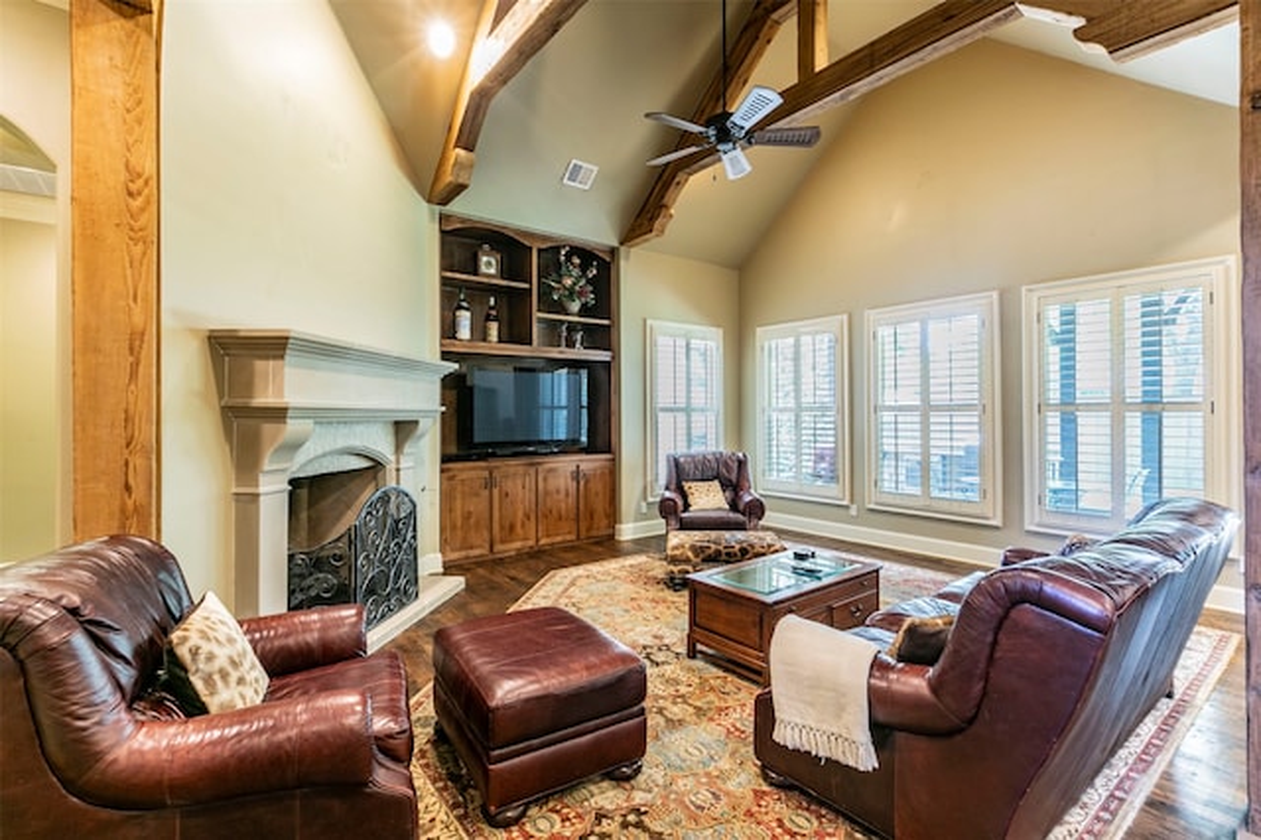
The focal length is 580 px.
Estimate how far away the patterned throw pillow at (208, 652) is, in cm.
154.7
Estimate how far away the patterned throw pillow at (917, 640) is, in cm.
168.9
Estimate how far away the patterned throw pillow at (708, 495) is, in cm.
524.6
